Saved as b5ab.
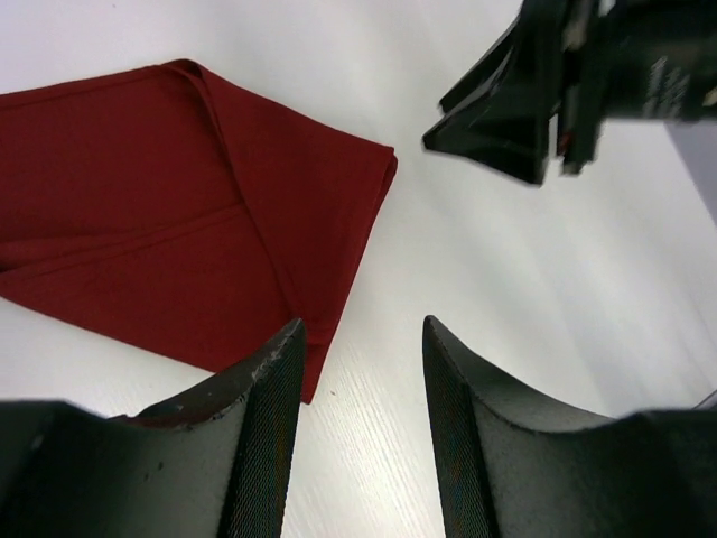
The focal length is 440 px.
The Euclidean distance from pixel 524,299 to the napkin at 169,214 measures 34.2 centimetres.
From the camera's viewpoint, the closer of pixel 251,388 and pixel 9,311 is pixel 251,388.
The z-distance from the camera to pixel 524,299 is 44.6 centimetres.
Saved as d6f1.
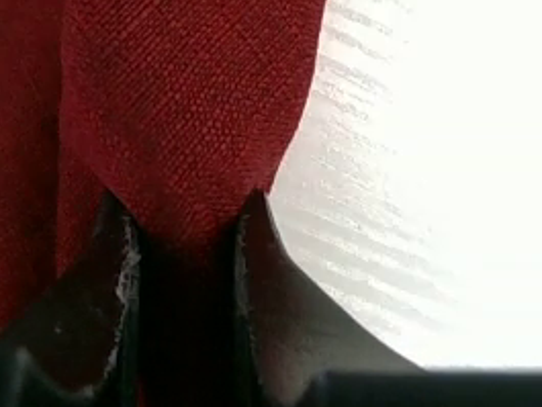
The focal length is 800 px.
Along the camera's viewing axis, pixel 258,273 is 11.0 centimetres out.
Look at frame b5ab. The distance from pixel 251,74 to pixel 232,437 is 40.2 centimetres.
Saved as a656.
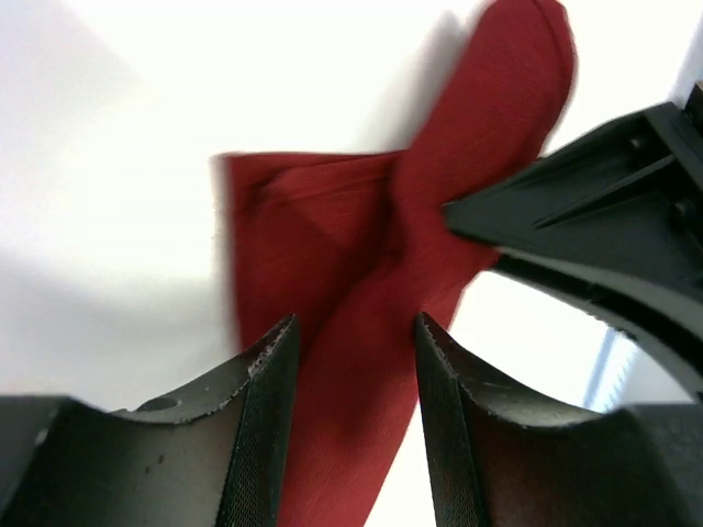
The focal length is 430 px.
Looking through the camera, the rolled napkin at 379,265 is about 17.4 centimetres away.
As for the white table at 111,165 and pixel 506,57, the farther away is pixel 506,57.
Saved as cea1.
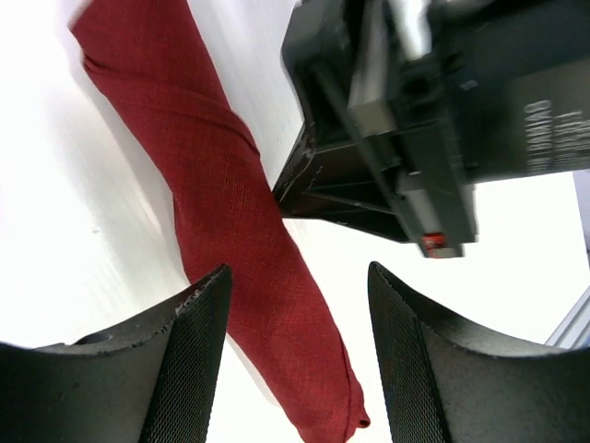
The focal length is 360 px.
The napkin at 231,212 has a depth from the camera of 16.1 centimetres.
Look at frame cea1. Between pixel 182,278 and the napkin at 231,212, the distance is 5.2 centimetres.
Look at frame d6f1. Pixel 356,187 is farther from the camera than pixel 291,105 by 3.0 centimetres.
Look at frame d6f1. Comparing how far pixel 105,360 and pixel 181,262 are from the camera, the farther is pixel 181,262.
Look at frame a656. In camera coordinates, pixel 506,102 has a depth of 17.3 centimetres.
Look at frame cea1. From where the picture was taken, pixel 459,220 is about 11.3 centimetres away.
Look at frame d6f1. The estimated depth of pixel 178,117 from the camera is 11.9 centimetres.
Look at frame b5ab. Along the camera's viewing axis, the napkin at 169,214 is 35.4 centimetres out.
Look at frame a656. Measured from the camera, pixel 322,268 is 16.8 centimetres away.
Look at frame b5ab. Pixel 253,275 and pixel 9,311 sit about 17.1 centimetres from each other.
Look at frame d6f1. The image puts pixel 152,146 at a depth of 11.9 centimetres.
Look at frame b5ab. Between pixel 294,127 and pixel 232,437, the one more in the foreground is pixel 232,437.
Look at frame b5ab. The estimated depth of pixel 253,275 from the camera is 36.3 centimetres.
